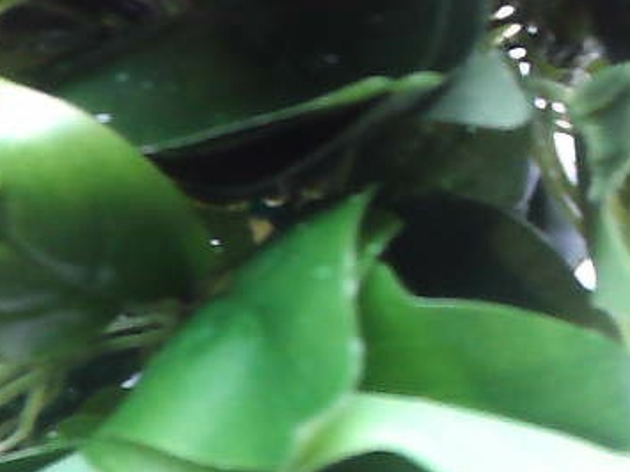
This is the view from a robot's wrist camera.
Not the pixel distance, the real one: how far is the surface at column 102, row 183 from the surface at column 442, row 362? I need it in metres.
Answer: 0.047
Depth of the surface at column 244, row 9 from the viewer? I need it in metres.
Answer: 0.119
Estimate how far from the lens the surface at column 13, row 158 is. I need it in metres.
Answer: 0.097
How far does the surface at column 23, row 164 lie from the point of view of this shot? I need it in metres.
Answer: 0.097
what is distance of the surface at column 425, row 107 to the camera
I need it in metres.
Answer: 0.098
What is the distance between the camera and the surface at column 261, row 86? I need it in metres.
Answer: 0.107
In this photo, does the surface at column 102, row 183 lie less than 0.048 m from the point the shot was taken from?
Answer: No
